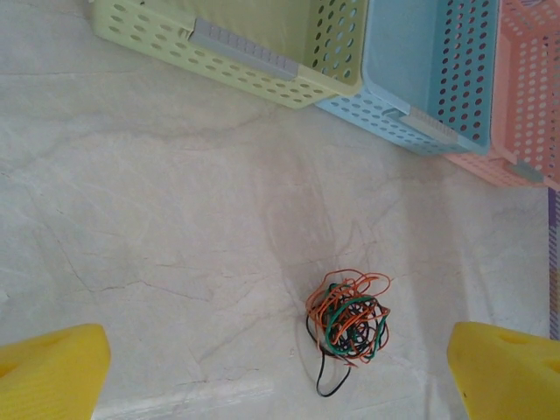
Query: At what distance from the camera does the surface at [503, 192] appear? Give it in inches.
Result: 22.4 in
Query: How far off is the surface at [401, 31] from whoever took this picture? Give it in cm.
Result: 44.0 cm
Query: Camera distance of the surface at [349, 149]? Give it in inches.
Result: 15.3 in
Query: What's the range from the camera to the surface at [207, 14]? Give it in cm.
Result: 30.2 cm
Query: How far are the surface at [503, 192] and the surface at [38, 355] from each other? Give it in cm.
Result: 66.0 cm
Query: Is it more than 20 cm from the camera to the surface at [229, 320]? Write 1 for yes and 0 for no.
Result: 1
